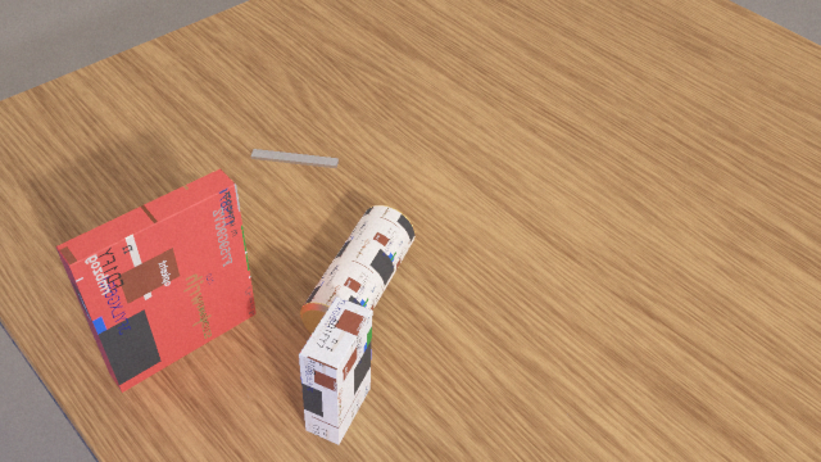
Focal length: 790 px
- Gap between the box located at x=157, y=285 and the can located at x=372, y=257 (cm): 4.5
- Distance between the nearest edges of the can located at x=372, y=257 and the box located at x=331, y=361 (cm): 2.2
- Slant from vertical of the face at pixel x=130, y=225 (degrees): 90
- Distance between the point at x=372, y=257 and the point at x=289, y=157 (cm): 20.4
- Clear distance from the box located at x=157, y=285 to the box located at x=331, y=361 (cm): 9.8
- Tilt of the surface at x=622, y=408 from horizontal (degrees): 0
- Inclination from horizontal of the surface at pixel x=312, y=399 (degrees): 90
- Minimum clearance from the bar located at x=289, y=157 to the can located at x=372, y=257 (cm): 10.2
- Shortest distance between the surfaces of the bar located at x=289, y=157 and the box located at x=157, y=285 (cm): 18.3
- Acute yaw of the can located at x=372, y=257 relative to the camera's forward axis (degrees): 20
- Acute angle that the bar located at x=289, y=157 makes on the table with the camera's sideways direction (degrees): 6
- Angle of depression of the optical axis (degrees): 48
